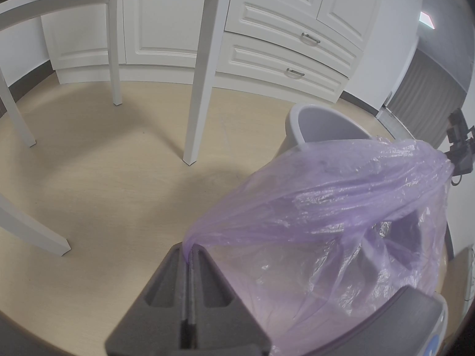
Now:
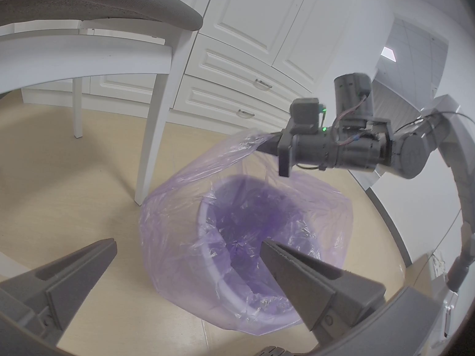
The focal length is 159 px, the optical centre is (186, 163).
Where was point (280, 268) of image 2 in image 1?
on the gripper
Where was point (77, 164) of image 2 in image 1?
[118, 127]
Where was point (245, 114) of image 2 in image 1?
[294, 74]
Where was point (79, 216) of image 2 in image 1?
[121, 178]
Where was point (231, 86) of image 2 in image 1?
[276, 41]
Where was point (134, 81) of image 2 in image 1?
[171, 44]
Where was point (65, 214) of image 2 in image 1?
[105, 176]
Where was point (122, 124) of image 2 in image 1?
[163, 91]
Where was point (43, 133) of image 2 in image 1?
[81, 105]
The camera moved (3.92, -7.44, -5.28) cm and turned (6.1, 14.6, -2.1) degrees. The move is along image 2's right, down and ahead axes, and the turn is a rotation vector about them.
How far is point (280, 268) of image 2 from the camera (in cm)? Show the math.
Same point in image 1: it moves with the camera, so can't triangulate
Depth ≈ 6.6 cm
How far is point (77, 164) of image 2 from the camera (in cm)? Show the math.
Same point in image 1: (118, 127)
Lens distortion: too large to triangulate
Depth ≈ 45.4 cm
